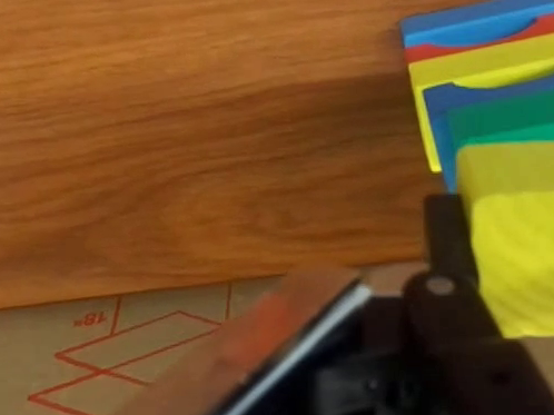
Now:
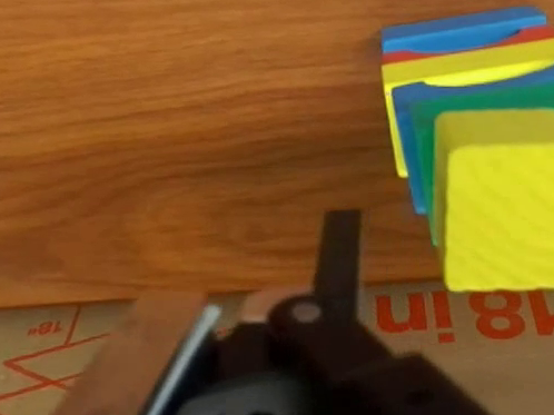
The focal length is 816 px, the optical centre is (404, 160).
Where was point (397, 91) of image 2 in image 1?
[428, 93]
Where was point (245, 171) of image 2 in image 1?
[274, 163]
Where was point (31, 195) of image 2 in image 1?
[71, 196]
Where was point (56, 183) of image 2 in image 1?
[93, 183]
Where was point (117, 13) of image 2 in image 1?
[144, 19]
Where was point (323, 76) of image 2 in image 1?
[345, 68]
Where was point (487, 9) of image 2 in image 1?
out of view
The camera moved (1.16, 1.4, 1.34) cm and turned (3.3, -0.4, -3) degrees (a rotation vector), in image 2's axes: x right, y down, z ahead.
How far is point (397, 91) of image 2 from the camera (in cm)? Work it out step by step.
Match in image 1: (428, 93)
Lens distortion: small
With the camera's turn undone = (428, 93) rotated by (-3.3, 0.4, 3) degrees = (436, 142)
Shift in y = 142 - 91 = 51 px
Pixels from centre = 142 - 160 = -18 px
Depth = (focal length × move down - pixels from centre × move ahead) / shift = (816 × 1.4 - (-18) × 1.34) / 51 = (1142.4 - (-24.12)) / 51 = 1166.52 / 51 = 22.9 cm
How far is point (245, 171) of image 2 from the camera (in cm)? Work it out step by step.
Match in image 1: (274, 163)
Lens distortion: small
With the camera's turn undone = (274, 163) rotated by (-3.3, 0.4, 3) degrees = (278, 203)
Shift in x = 278 - 245 = 33 px
Pixels from centre = 278 - 404 = -126 px
Depth = (focal length × move right - pixels from centre × move ahead) / shift = (816 × 1.16 - (-126) × 1.34) / 33 = (946.56 - (-168.84)) / 33 = 1115.4 / 33 = 33.8 cm
